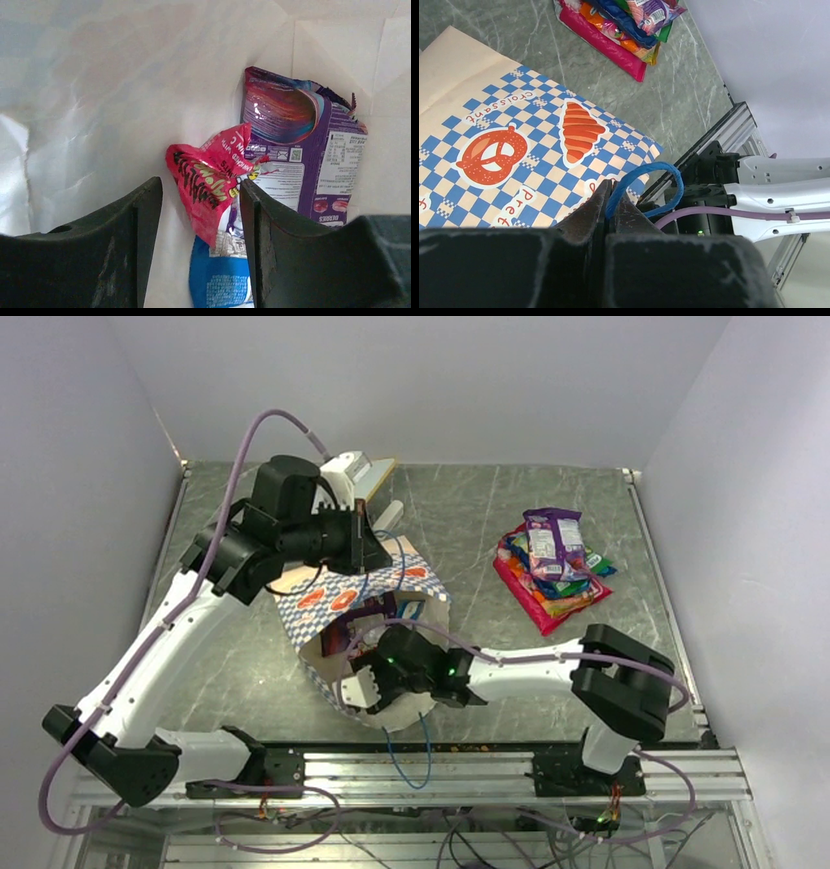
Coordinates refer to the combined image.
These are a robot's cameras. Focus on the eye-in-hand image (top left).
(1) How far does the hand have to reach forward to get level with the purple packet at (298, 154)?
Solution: approximately 5.5 centimetres
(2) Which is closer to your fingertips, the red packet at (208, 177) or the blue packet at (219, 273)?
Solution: the red packet
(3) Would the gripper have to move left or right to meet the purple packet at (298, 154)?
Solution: right
